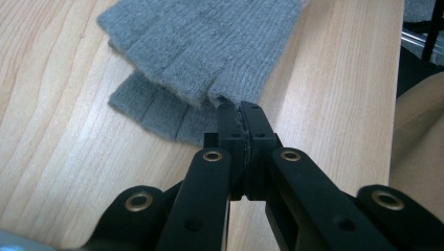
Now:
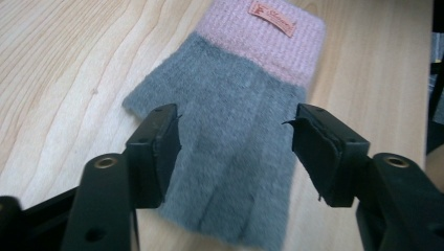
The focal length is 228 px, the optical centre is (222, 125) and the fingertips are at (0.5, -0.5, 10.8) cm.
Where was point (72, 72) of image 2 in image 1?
[59, 20]
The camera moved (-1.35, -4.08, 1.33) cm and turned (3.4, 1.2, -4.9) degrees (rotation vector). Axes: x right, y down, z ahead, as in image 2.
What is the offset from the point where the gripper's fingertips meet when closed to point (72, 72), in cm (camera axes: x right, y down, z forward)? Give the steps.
Match in image 1: (59, 20)
Lens distortion: small
With the camera's turn undone = (59, 20) rotated by (-3.4, -1.2, 4.9) degrees = (65, 21)
Shift in y = 21 − 72 = -51 px
Pixels from centre = 21 − 125 = -104 px
Depth = (focal length × move down − pixels from centre × move ahead) / shift = (228 × (-4.08) − (-104) × 1.33) / (-51) = (-930.24 − (-138.32)) / (-51) = -791.92 / (-51) = 15.5 cm
Right of the camera = (x − centre x) × depth / focal length = (72 − 222) × 15.5 / 228 = -10.2 cm
Down from the camera = (y − centre y) × depth / focal length = (72 − 125) × 15.5 / 228 = -3.6 cm
Offset = (right, down, depth) − fingertips = (-10.2, -3.6, 15.5) − (0.5, -0.5, 10.8) = (-10.7, -3.1, 4.7) cm
Would closing now pinch that exact spot? no
